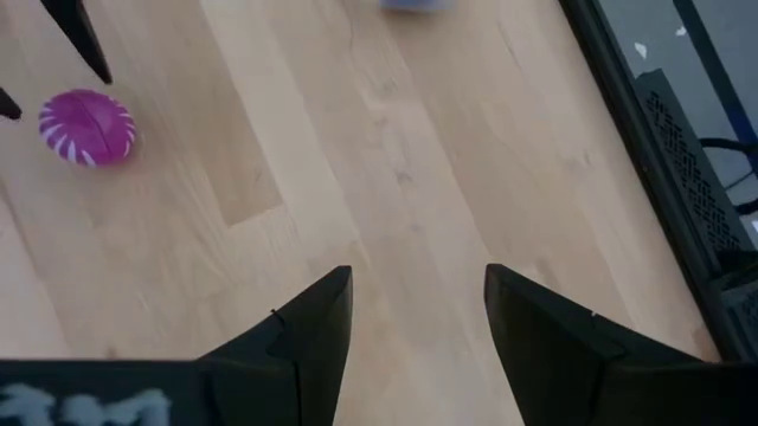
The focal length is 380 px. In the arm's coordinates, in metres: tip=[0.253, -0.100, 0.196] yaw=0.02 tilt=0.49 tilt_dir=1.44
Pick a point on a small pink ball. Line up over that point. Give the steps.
Small pink ball: at (88, 130)
Going straight down, the gripper lands at: (374, 269)
Gap right in the picture ~ -0.201 m
Gap up in the picture ~ 0.094 m
Picture right, in the arm's axes = (cos(yaw), sin(yaw)) = (cos(0.02), sin(0.02)) = (1.000, 0.020)
Picture up, in the arm's axes = (-sin(yaw), cos(yaw)) = (-0.020, 1.000)
Move = gap right * picture right + gap up * picture up = -0.201 * (1.000, 0.020) + 0.094 * (-0.020, 1.000) = (-0.203, 0.090) m
Target = tip + move = (0.253, -0.100) + (-0.203, 0.090) = (0.050, -0.010) m
Distance to move = sqrt((-0.203)**2 + 0.090**2) = 0.222 m
Lined up before moving (within 0.02 m)? 0.222 >= 0.02, so no
